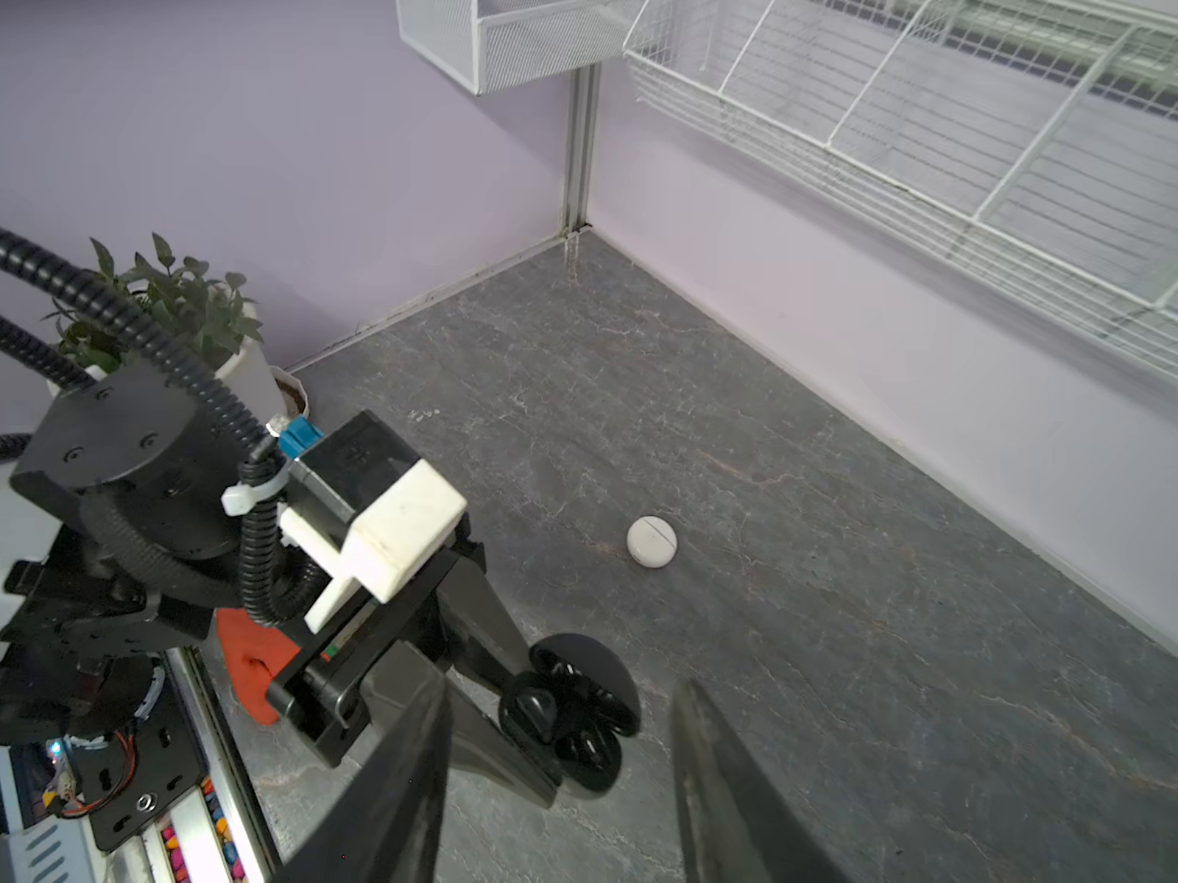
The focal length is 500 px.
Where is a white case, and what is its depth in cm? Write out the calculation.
Location: (650, 541)
Opposite edges: (631, 525), (672, 558)
Size in the image = √((672 − 631)² + (558 − 525)²) = 53 px
Real size ≈ 5.0 cm
Depth = focal length × real size / size in the image = 500 × 5.0 / 53 = 47.2 cm
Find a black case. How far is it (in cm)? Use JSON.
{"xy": [584, 681], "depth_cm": 18.1}
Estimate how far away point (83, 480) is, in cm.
17.3
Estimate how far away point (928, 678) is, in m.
0.455
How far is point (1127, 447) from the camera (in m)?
0.467
